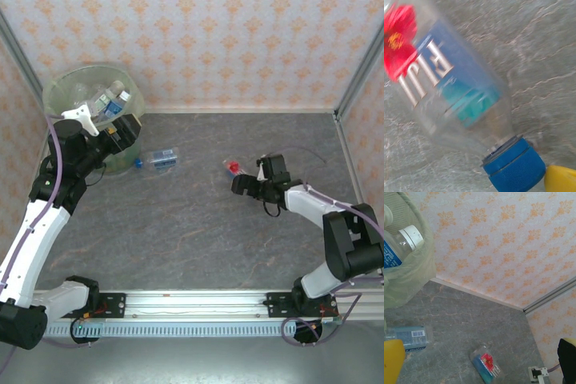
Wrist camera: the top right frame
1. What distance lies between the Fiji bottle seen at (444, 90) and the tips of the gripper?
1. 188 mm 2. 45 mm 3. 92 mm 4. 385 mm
2.
